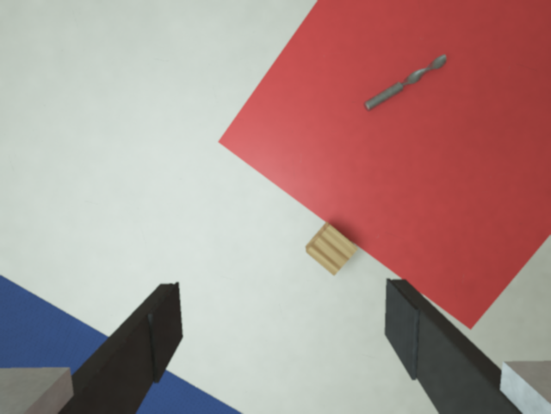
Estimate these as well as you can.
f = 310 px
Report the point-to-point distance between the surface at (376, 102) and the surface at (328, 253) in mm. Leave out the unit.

165

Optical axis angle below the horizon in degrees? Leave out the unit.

85

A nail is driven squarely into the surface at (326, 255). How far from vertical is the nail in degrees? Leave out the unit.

0

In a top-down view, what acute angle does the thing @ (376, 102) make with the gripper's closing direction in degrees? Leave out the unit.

30

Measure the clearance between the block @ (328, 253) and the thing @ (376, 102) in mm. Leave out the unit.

126

